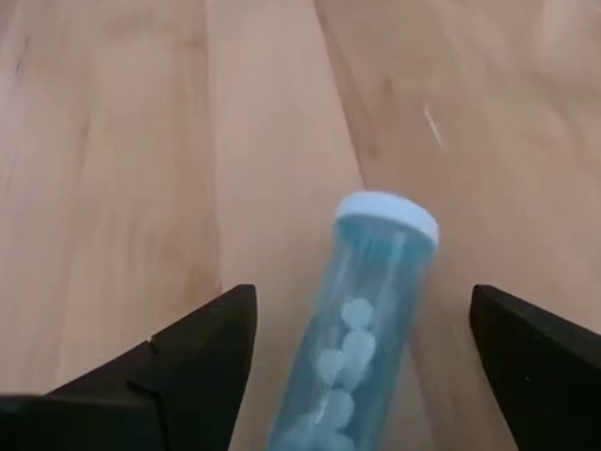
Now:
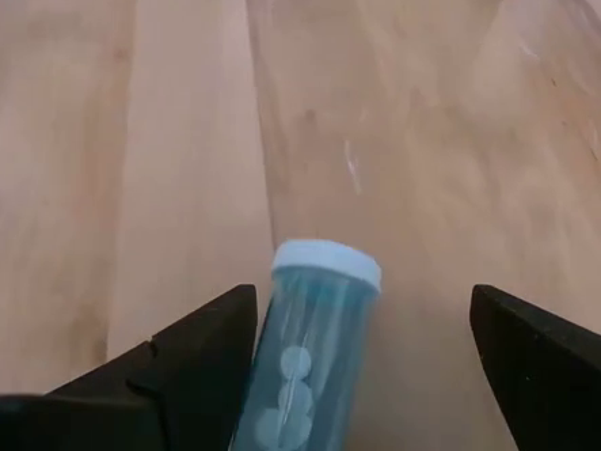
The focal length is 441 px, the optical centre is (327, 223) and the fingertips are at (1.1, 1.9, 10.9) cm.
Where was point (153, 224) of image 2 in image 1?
[251, 198]
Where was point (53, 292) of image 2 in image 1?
[163, 270]
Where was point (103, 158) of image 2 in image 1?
[194, 140]
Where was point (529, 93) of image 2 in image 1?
out of view
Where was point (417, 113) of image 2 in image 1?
[491, 73]
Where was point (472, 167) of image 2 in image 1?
[554, 122]
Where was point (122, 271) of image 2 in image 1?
[226, 244]
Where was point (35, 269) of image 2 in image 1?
[144, 250]
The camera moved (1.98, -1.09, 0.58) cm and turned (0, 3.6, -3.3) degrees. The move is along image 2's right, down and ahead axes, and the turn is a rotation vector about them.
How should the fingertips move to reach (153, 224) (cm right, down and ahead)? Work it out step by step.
In image 1: (251, 198)
Lens distortion: small
With the camera's turn undone = (251, 198) rotated by (0, -3.6, 3.3) degrees = (224, 192)
Parallax in x = 224 - 153 = 71 px
Pixels from centre = 224 - 327 = -103 px
Depth = (focal length * move right - pixels from centre * move ahead) / parallax = (441 * 1.98 - (-103) * 0.58) / 71 = (873.18 - (-59.74)) / 71 = 932.92 / 71 = 13.1 cm
Right of the camera = (x - centre x) * depth / focal length = (153 - 327) * 13.1 / 441 = -5.2 cm
Down from the camera = (y - centre y) * depth / focal length = (224 - 223) * 13.1 / 441 = 0.0 cm
Offset = (right, down, depth) - fingertips = (-5.2, 0.0, 13.1) - (1.1, 1.9, 10.9) = (-6.3, -1.9, 2.2) cm
Would the fingertips close on that exact spot? no
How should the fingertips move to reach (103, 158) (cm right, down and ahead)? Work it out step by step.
In image 1: (194, 140)
Lens distortion: small
With the camera's turn undone = (194, 140) rotated by (0, -3.6, 3.3) degrees = (168, 130)
Parallax in x = 168 - 103 = 65 px
Pixels from centre = 168 - 327 = -159 px
Depth = (focal length * move right - pixels from centre * move ahead) / parallax = (441 * 1.98 - (-159) * 0.58) / 65 = (873.18 - (-92.22)) / 65 = 965.4 / 65 = 14.9 cm
Right of the camera = (x - centre x) * depth / focal length = (103 - 327) * 14.9 / 441 = -7.6 cm
Down from the camera = (y - centre y) * depth / focal length = (158 - 223) * 14.9 / 441 = -2.2 cm
Offset = (right, down, depth) - fingertips = (-7.6, -2.2, 14.9) - (1.1, 1.9, 10.9) = (-8.7, -4.1, 4.0) cm
Would the fingertips close on that exact spot? no
